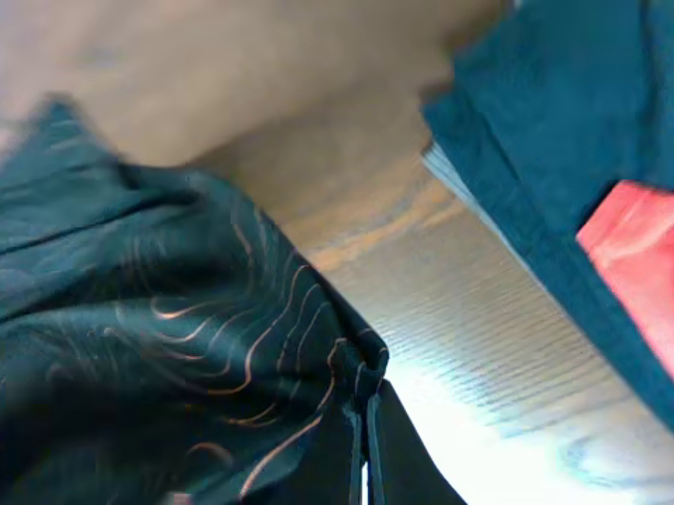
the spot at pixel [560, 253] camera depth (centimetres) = 30.0
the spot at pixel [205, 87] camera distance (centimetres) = 36.3
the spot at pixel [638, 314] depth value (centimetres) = 28.2
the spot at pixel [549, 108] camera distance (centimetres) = 28.6
